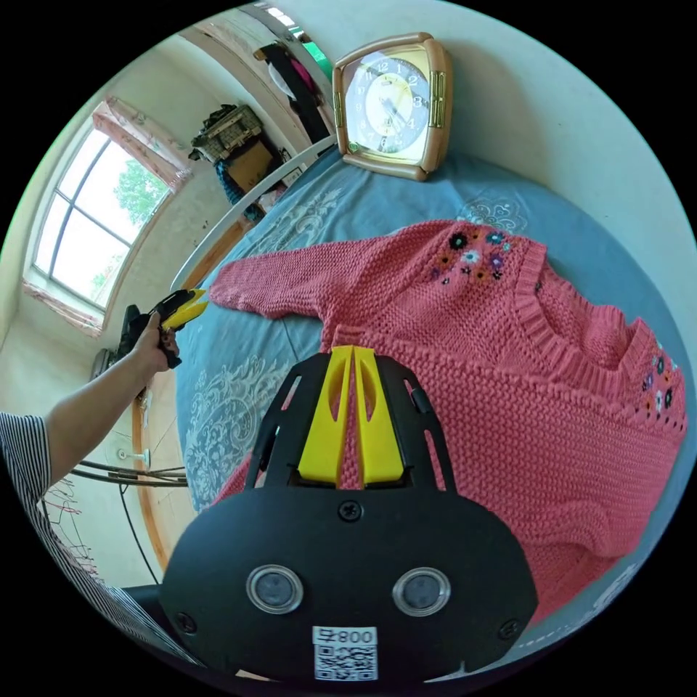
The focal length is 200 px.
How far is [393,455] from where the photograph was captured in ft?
0.21

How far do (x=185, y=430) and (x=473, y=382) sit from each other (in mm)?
662

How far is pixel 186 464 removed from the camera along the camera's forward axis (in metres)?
0.39

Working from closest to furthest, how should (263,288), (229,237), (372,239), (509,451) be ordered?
(509,451)
(372,239)
(263,288)
(229,237)

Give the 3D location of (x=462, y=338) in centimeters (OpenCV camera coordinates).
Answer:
(13.4, -1.9, 22.3)

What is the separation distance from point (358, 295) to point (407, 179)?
14.24 inches

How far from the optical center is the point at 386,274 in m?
0.29

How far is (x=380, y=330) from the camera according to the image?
0.885 ft

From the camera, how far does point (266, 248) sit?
51.6 centimetres

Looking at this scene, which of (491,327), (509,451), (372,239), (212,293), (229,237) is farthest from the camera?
(229,237)

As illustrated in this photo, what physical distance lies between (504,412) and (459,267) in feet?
0.63

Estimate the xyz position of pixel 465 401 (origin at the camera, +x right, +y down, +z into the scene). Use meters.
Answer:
(0.116, 0.048, 0.184)

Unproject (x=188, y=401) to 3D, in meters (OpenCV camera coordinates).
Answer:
(-0.464, 0.136, 0.462)

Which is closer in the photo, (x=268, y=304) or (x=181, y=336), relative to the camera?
(x=268, y=304)

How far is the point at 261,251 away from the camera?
525 mm

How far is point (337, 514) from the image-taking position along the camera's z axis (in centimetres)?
4.4

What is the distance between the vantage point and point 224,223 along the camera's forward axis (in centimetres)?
56.7

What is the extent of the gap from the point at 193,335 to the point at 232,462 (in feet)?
1.52

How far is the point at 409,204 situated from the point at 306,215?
0.966 feet

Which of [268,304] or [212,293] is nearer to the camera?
[268,304]

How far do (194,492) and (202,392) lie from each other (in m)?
0.27

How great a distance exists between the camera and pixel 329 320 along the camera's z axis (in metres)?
0.29

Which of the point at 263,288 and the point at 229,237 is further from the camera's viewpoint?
the point at 229,237
